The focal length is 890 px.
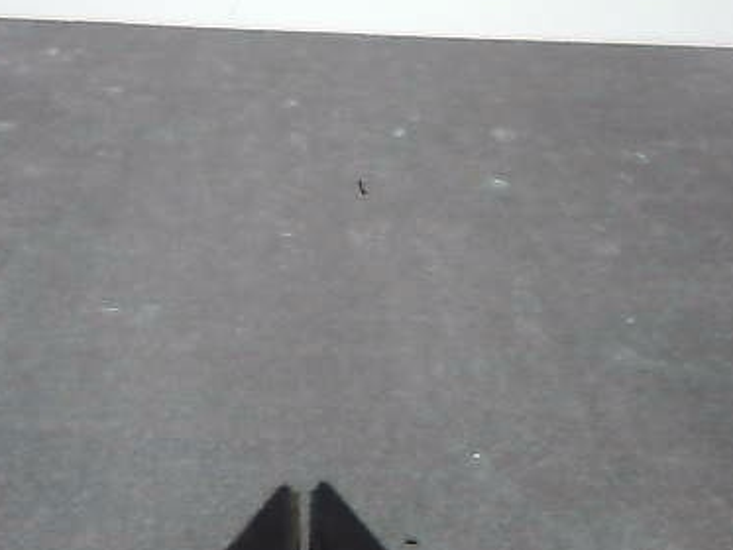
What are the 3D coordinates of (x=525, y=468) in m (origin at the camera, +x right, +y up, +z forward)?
(0.053, -0.065, 0.304)

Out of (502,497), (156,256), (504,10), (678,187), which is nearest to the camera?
(502,497)

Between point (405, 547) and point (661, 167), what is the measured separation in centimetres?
33.6

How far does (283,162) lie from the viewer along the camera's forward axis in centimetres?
49.9

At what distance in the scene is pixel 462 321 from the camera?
0.377 m

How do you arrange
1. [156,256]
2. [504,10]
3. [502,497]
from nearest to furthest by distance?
1. [502,497]
2. [156,256]
3. [504,10]

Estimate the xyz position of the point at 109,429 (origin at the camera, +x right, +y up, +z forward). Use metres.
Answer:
(-0.089, -0.053, 0.301)

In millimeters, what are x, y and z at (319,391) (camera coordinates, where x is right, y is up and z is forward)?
(-17, -43, 328)

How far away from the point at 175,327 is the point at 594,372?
0.546 feet

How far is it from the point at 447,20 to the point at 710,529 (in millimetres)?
512

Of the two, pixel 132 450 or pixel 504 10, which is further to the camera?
pixel 504 10

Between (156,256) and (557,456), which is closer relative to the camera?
(557,456)

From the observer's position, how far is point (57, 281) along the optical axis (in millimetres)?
376

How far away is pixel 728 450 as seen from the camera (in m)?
0.321

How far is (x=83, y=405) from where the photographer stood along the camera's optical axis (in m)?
0.310

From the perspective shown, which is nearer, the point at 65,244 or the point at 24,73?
the point at 65,244

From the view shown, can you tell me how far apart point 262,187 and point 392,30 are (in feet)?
0.965

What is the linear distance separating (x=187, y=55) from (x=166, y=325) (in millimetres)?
342

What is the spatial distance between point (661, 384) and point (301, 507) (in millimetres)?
155

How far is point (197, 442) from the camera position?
0.983ft

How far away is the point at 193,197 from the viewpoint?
45.3 centimetres

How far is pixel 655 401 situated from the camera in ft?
1.119

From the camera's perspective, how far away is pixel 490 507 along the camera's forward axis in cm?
28.6
